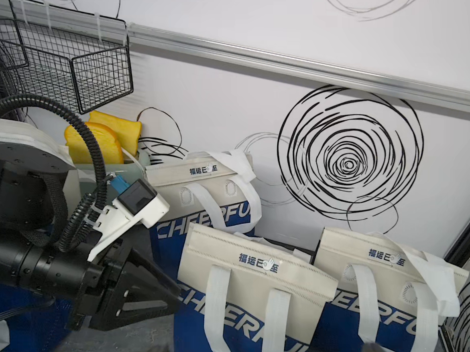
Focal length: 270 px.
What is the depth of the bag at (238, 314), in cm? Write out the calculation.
Actual size ~ 16.8 cm
Edge pixels: (184, 290), (309, 345)
Size in pixels = sqrt((309 - 184)**2 + (345 - 290)**2) = 137 px
Distance = focal length * actual size / size in pixels = 270 * 16.8 / 137 = 33.1 cm
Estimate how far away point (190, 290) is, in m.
0.343
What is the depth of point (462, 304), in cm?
62.5
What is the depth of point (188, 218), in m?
0.476
